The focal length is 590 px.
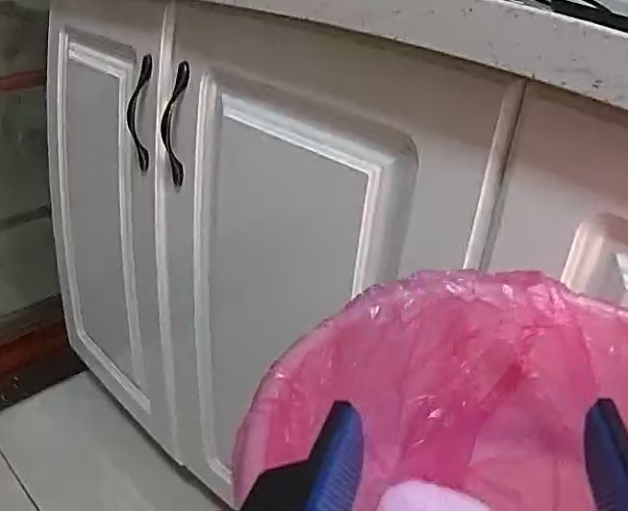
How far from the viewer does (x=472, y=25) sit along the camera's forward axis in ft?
1.033

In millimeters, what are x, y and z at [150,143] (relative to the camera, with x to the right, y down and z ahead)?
(-184, -120, 633)

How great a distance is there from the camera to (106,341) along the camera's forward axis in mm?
929

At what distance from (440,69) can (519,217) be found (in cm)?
10.8

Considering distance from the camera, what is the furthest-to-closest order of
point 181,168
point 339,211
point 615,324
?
point 181,168 > point 339,211 > point 615,324

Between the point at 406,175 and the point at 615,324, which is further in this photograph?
the point at 406,175

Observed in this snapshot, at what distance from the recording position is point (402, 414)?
0.286 meters

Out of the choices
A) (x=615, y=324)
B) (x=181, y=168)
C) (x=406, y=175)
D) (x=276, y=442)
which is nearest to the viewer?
(x=276, y=442)

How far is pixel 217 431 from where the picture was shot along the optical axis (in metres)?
0.744

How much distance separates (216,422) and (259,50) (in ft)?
1.520

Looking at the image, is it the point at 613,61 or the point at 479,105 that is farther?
the point at 479,105

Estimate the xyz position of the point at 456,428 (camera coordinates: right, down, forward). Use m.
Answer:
(0.074, 0.094, 0.305)

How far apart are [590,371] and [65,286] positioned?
92.0 centimetres

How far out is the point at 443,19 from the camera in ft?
1.077

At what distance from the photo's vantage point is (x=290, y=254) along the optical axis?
1.731ft

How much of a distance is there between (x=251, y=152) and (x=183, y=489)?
2.103 ft

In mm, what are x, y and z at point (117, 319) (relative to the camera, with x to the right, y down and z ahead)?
(-300, 92, 861)

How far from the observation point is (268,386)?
20.1cm

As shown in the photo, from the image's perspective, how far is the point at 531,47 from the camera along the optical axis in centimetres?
29.3

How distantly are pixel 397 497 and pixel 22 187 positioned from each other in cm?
102.2

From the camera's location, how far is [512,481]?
1.003 feet

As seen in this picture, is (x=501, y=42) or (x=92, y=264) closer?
(x=501, y=42)

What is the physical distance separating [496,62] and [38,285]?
1111mm
